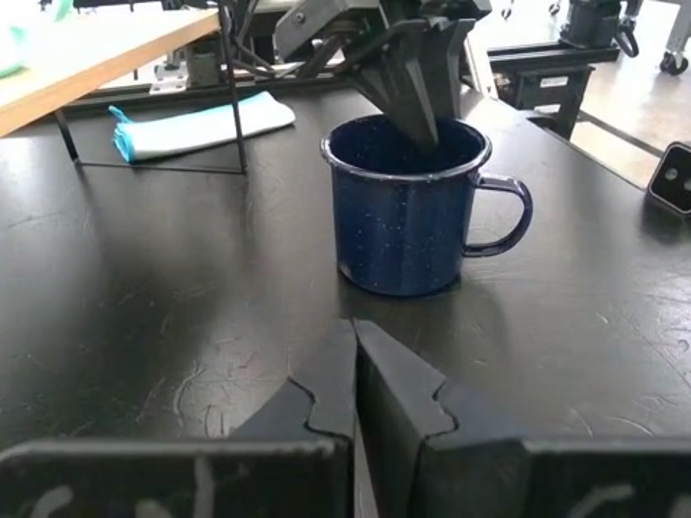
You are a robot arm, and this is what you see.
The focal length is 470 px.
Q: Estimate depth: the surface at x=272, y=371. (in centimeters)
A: About 24.8 cm.
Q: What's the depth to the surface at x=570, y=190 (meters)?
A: Looks like 0.407 m.
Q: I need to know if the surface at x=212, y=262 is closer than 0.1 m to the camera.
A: No
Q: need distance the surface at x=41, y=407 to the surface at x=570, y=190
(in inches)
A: It's about 16.3 in.
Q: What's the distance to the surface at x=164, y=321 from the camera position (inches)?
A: I'd say 11.1 in.
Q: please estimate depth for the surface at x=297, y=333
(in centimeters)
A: 27.3 cm or so.
